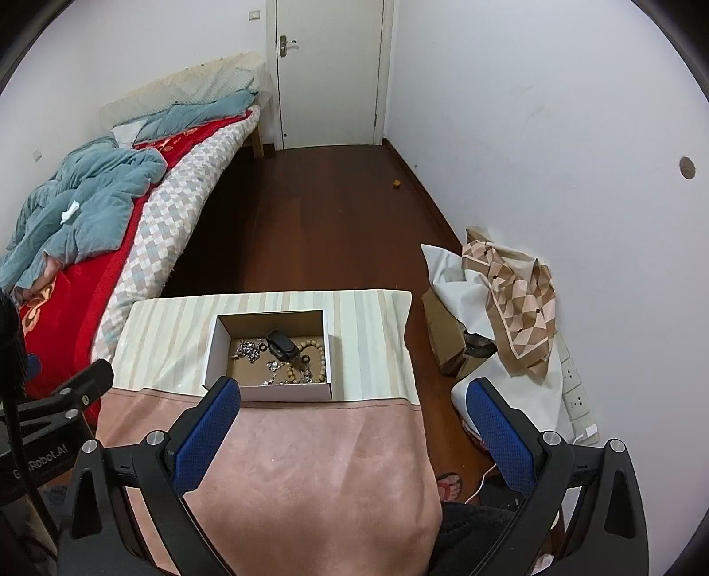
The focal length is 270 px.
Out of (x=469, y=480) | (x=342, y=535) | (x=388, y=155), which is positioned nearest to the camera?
(x=342, y=535)

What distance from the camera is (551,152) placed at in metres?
0.534

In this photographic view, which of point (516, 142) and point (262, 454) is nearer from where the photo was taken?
point (262, 454)

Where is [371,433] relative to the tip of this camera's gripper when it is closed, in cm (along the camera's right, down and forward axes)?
(2.6, 15.7, 23.6)

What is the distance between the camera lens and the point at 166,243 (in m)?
0.610

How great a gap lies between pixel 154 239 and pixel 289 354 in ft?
1.834

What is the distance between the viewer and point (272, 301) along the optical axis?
505mm

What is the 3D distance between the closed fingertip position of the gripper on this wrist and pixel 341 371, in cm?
30.7

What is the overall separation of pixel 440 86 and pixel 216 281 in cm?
146.1

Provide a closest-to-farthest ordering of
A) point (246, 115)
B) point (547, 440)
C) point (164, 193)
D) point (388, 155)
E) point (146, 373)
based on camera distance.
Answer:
point (547, 440) < point (146, 373) < point (164, 193) < point (246, 115) < point (388, 155)

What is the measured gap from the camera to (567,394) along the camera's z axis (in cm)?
57.5

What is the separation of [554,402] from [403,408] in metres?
0.549

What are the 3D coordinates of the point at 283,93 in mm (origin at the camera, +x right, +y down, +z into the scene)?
(-540, -1629, 1640)

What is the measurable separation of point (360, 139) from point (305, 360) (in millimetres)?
2248

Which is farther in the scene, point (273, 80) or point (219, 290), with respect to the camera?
point (273, 80)

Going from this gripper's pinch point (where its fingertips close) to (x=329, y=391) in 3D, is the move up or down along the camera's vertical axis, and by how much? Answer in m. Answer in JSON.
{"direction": "down", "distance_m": 0.090}

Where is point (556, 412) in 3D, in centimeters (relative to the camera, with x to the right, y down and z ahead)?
(58.1, 31.7, 56.8)

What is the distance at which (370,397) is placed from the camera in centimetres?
40.0

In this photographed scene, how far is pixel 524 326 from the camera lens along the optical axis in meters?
0.655

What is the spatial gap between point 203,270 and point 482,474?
1.398 meters

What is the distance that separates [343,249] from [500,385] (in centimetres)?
89.2

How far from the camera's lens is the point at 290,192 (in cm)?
157.3

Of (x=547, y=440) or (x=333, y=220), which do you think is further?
(x=333, y=220)

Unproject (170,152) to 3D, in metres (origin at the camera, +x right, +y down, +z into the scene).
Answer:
(-0.913, -0.747, 0.992)

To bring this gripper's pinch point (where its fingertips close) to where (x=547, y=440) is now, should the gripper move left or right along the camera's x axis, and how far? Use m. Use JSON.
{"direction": "right", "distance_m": 0.060}

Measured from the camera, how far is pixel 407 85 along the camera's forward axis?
139.7cm

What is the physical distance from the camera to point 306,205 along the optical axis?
148.1 cm
